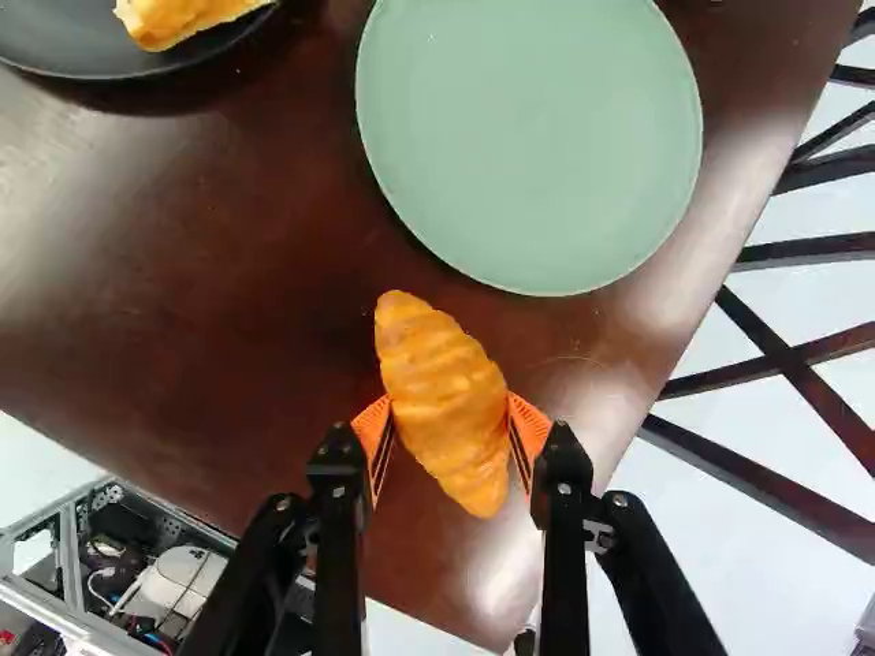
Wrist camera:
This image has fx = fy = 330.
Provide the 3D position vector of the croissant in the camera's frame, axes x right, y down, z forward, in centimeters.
(-0.1, 2.4, 16.4)

